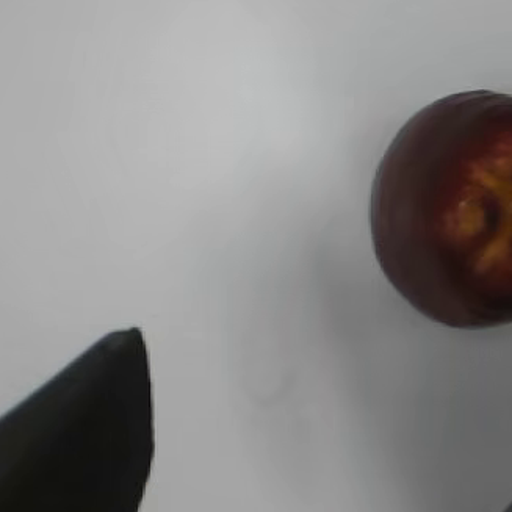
- camera range to the apple seen at x=490, y=209: 208 millimetres
- the apple seen at x=490, y=209 lateral offset: 40 millimetres to the right
